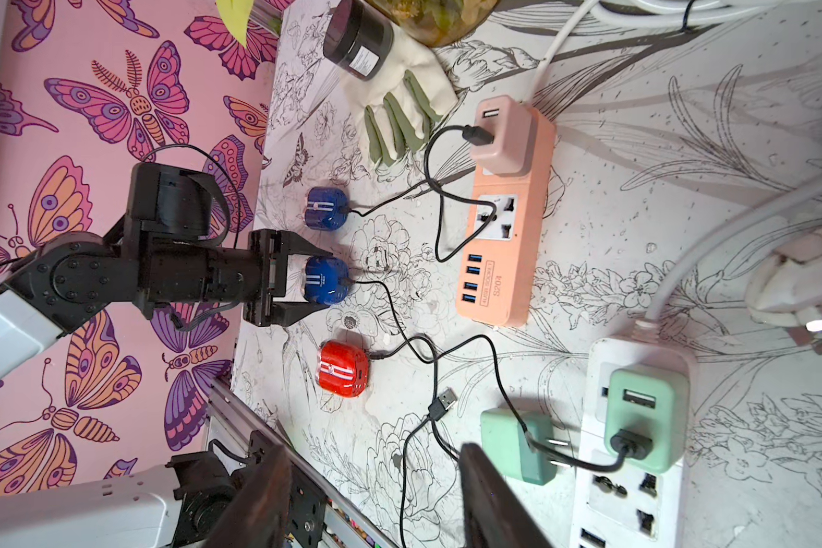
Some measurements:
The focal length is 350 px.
Distance (the unplugged green adapter at pixel (x=510, y=446), the orange strip at pixel (x=504, y=239)): 14.2 cm
est. distance the loose USB plug at pixel (x=447, y=398) to the pink adapter at pixel (x=501, y=138): 21.5 cm
the blue shaver span across: 6.1 cm
deeper of the loose USB plug and the blue shaver: The blue shaver
